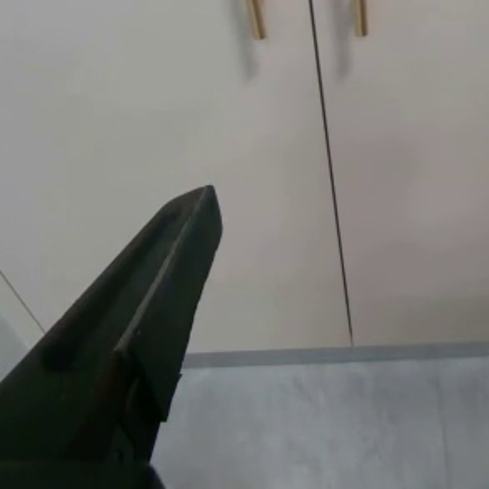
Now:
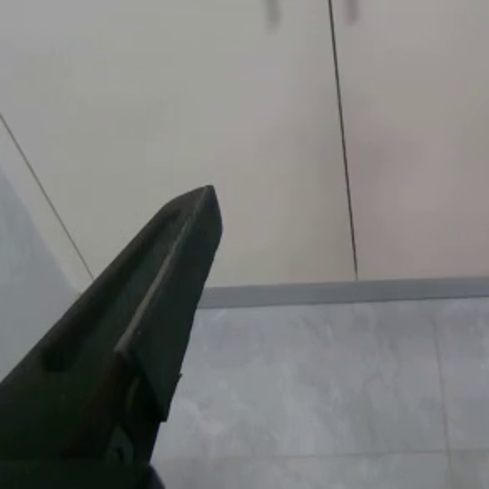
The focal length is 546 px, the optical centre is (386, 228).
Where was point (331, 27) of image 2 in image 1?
[319, 79]
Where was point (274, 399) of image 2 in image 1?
[259, 480]
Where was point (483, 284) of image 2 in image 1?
out of view
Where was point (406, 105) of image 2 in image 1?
[408, 165]
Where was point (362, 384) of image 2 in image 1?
[358, 462]
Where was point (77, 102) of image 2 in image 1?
[19, 164]
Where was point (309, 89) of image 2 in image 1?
[294, 148]
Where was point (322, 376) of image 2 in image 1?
[313, 451]
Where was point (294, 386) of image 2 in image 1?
[281, 463]
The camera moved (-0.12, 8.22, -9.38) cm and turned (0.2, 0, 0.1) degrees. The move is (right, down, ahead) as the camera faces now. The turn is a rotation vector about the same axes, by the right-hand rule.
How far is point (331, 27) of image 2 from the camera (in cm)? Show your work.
In image 1: (319, 79)
Lens distortion: small
Without the rotation = (319, 79) rotated by (-0.2, 0, -0.1) degrees = (319, 81)
Disparity in y = 81 - 27 = 54 px
Pixels from centre = 81 - 228 = -147 px
Depth = (focal length * move down - pixels from centre * move ahead) / disparity = (546 * 8.22 - (-147) * (-9.38)) / 54 = (4488.12 - 1378.86) / 54 = 3109.26 / 54 = 57.6 cm
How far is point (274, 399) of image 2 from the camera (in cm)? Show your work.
In image 1: (259, 480)
Lens distortion: small
Without the rotation = (259, 480) rotated by (-0.2, 0, -0.1) degrees = (259, 483)
Disparity in y = 483 - 399 = 84 px
Pixels from centre = 483 - 228 = 255 px
Depth = (focal length * move down - pixels from centre * move ahead) / disparity = (546 * 8.22 - 255 * (-9.38)) / 84 = (4488.12 - (-2391.9)) / 84 = 6880.02 / 84 = 81.9 cm
